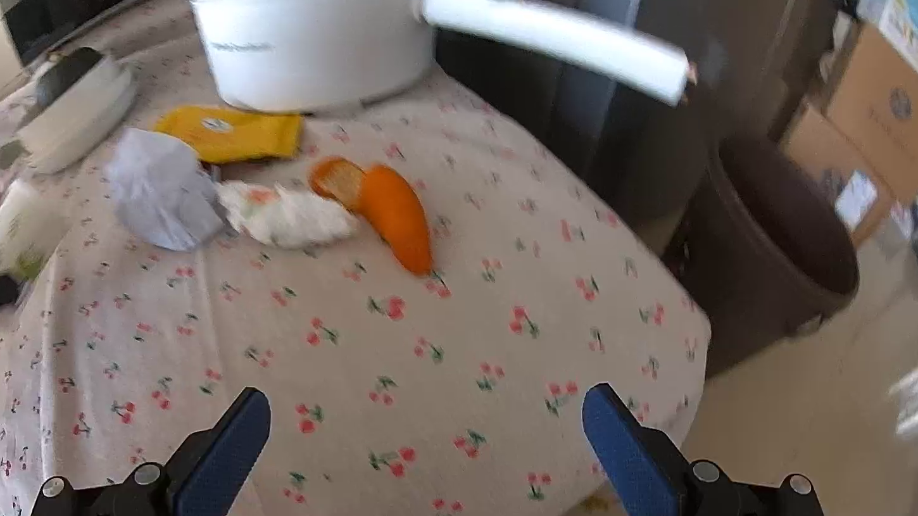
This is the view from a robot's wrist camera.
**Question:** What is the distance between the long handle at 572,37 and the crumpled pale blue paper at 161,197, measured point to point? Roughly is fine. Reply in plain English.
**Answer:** They're about 11 in apart.

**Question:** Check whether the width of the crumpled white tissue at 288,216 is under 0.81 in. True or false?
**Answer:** False.

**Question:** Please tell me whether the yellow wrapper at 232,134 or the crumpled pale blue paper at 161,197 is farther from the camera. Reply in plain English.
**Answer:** The yellow wrapper lies farther out.

